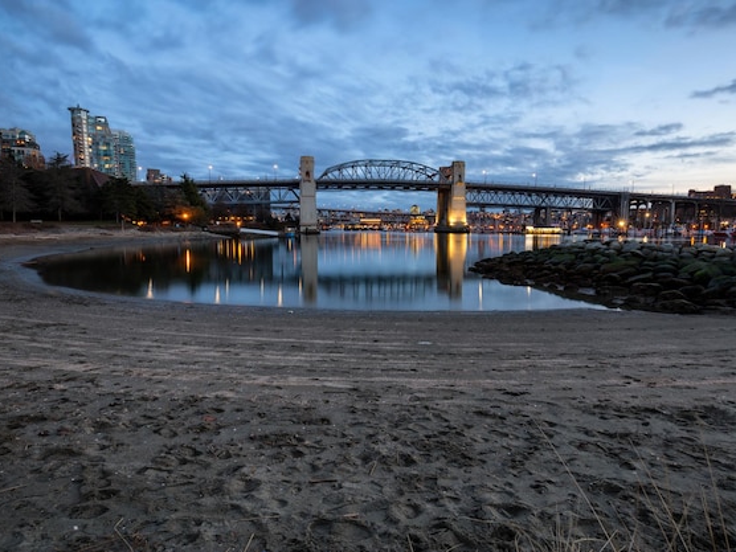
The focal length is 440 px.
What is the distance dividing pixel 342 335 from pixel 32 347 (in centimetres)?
547

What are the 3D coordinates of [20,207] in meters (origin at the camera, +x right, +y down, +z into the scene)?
(-46.32, -9.15, 59.60)

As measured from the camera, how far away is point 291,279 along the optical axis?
25.2 meters

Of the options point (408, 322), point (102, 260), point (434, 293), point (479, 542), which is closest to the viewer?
point (479, 542)

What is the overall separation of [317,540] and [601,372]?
5.30m

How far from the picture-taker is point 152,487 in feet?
10.6

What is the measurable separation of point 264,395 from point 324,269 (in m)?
26.9

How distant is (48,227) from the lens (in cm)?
5752

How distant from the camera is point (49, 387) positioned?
5481 mm

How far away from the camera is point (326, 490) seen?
3.21m

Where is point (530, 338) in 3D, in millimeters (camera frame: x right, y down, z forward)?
(3403, 1309, 9114)

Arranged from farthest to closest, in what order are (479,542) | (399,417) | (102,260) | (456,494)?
(102,260) > (399,417) > (456,494) > (479,542)

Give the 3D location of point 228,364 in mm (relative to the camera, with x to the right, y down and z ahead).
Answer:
(-2145, 1371, 6806)

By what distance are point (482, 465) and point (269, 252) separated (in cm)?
4892

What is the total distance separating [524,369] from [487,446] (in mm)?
2927

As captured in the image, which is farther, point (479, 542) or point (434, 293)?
point (434, 293)

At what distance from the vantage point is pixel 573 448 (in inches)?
153

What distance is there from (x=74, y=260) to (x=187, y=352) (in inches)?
1253

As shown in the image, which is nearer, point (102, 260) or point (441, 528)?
point (441, 528)

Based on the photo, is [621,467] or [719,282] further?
[719,282]

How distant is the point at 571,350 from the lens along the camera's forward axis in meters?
7.93

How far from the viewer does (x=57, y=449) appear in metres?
3.81

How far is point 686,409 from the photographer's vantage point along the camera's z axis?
474 cm
